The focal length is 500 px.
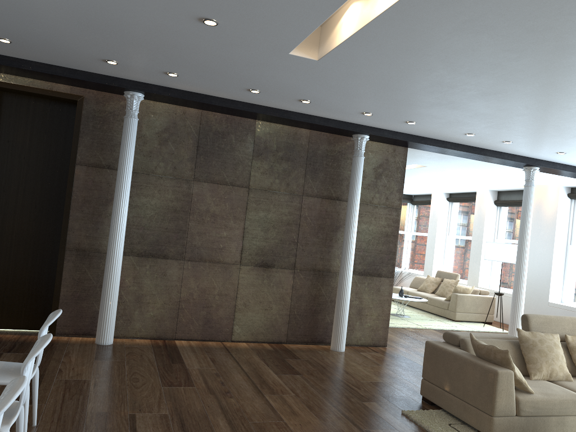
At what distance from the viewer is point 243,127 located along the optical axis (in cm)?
646

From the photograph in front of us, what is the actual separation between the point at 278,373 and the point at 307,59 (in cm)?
319

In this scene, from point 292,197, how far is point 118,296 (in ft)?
8.25

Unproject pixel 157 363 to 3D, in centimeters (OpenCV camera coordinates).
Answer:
(-136, 153, 518)

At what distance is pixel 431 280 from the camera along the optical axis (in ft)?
39.3

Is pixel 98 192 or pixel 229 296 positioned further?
pixel 229 296

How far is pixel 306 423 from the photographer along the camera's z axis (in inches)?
157

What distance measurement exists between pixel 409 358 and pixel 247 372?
2521 millimetres

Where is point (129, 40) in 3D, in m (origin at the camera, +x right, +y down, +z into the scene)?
(-1.37, -1.51, 4.29)

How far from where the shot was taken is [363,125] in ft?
21.4

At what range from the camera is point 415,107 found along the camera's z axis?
17.8 ft

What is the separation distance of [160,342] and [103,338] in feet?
2.26

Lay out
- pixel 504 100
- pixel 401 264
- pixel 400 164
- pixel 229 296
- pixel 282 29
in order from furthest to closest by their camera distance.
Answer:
pixel 401 264 > pixel 400 164 > pixel 229 296 > pixel 504 100 > pixel 282 29

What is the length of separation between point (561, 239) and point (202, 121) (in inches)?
303

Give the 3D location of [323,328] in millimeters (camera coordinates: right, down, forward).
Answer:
(491, 1541, 6851)

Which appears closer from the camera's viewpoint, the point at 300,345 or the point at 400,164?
the point at 300,345

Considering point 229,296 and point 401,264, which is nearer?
point 229,296

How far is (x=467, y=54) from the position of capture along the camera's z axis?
148 inches

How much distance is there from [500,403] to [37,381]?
351 centimetres

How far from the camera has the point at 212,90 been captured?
5.66 meters

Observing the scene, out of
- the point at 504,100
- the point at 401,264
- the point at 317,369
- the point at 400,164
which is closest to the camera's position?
the point at 504,100

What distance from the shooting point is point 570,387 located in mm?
4564

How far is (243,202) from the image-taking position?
254 inches
